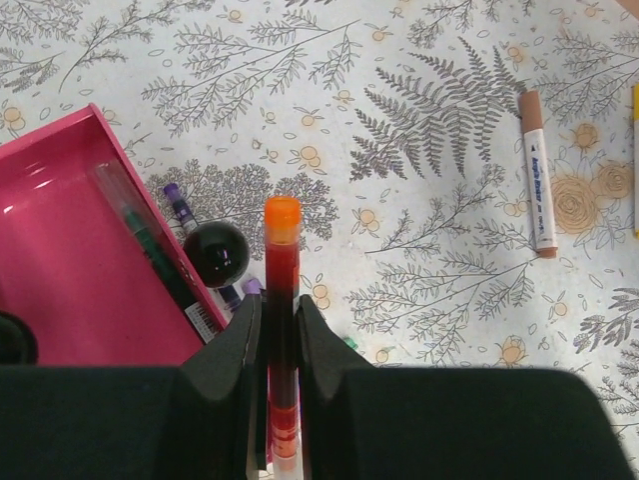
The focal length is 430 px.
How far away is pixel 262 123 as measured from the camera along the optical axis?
300 millimetres

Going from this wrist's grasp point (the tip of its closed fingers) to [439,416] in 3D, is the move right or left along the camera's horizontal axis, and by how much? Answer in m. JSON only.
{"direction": "right", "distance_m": 0.022}

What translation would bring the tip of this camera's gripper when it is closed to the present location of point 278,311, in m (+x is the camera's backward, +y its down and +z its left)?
(0.025, 0.000, -0.001)

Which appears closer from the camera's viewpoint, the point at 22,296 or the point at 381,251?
the point at 22,296

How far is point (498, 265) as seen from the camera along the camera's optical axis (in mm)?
308

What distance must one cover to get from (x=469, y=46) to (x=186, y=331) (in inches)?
11.58

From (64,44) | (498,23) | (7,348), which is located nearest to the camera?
(7,348)

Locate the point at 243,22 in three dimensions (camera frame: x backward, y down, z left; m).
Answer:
(-0.311, -0.159, 0.056)

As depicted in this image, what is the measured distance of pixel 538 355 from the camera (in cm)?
30.1

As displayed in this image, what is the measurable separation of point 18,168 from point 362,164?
0.207m

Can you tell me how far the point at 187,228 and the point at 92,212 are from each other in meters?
0.072

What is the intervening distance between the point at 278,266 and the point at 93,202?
138 mm

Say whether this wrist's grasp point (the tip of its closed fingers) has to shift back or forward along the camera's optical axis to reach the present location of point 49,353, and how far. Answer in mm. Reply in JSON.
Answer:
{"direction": "forward", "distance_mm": 43}

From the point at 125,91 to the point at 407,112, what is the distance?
0.201 metres

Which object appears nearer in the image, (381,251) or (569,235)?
(381,251)

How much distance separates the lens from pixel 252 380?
85 millimetres

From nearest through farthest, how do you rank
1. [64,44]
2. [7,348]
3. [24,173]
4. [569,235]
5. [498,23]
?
[7,348] < [24,173] < [64,44] < [569,235] < [498,23]

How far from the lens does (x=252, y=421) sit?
87 mm

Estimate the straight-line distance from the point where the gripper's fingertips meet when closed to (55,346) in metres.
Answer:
0.124

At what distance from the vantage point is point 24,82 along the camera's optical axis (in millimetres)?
279

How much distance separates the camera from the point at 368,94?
316 mm

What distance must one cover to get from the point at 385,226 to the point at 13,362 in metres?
0.232

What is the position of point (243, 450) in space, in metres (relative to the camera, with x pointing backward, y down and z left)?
(-0.072, 0.036, 0.013)

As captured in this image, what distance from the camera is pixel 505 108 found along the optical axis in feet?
1.087

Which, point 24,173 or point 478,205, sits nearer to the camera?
point 24,173

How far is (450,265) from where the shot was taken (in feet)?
0.994

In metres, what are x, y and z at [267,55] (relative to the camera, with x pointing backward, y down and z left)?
(-0.309, -0.133, 0.038)
